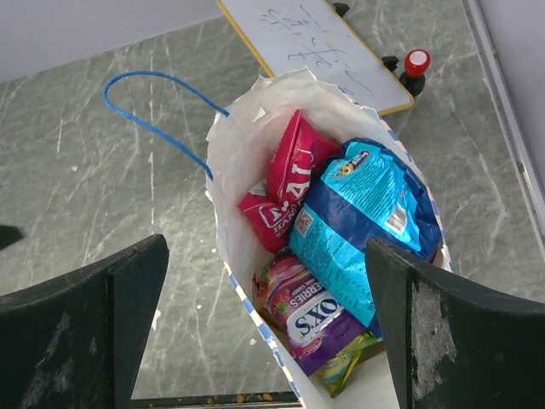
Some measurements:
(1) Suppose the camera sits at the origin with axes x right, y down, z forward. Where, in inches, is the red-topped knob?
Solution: (8.0, -8.1, 19.0)
